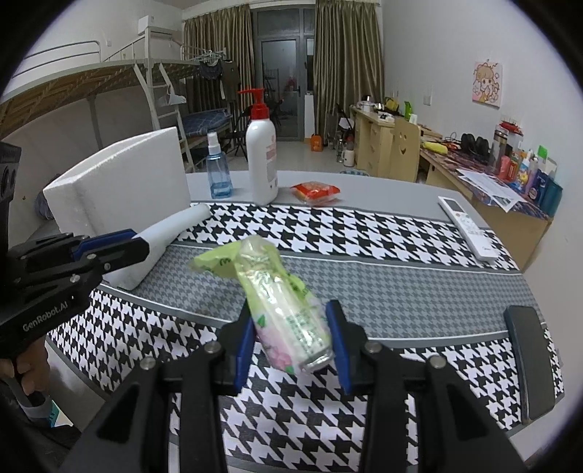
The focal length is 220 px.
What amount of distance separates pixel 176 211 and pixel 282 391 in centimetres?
28.2

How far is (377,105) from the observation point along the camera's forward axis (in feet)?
7.456

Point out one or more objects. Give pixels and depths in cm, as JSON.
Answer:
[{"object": "green plastic packet", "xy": [281, 295], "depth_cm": 9.9}, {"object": "red snack bag", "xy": [315, 191], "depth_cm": 37.2}, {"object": "white pump bottle", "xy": [261, 160], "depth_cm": 33.1}, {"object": "blue spray bottle", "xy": [219, 171], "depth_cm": 38.5}]

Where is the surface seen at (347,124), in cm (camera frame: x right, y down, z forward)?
(75.6, -168.0, 265.7)

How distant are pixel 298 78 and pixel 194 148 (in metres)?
2.081

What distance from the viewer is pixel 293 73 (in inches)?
114.77

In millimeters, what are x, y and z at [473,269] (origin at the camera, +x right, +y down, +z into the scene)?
(272, 32, 252)

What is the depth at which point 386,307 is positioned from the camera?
21.7 cm

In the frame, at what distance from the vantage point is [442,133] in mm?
1362

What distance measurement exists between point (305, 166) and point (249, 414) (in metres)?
2.742

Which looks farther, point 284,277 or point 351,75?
point 351,75

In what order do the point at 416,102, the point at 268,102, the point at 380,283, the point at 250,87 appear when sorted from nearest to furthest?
1. the point at 380,283
2. the point at 416,102
3. the point at 250,87
4. the point at 268,102

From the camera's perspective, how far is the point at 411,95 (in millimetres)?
1800

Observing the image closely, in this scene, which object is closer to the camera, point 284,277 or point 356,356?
point 356,356

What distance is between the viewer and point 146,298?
0.747 ft

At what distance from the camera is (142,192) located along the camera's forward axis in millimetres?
226

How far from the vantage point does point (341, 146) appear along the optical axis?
2726 millimetres

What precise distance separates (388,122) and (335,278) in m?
1.728
